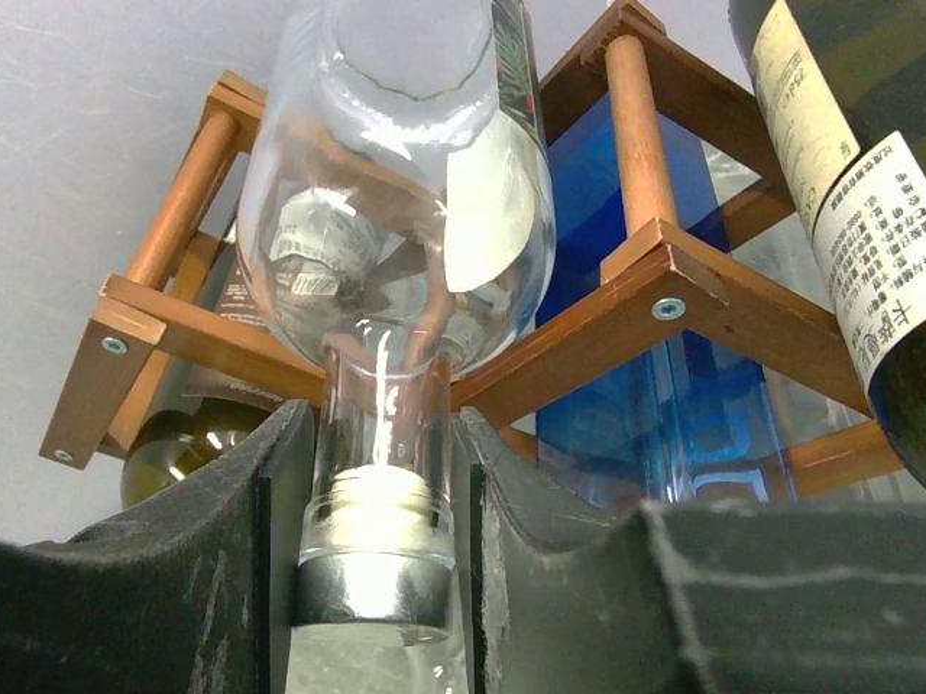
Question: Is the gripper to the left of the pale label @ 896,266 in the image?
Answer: yes

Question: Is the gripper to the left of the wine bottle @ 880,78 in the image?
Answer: yes

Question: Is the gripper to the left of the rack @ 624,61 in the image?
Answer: yes

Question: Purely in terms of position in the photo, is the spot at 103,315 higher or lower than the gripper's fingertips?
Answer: The spot at 103,315 is higher in the photo.

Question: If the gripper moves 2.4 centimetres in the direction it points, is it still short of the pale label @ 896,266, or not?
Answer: no

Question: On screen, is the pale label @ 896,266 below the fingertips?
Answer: No.

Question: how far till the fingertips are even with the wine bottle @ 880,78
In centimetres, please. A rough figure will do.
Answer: About 6 centimetres.

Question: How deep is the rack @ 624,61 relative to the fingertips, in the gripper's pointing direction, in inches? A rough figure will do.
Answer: About 5 inches, forward only.

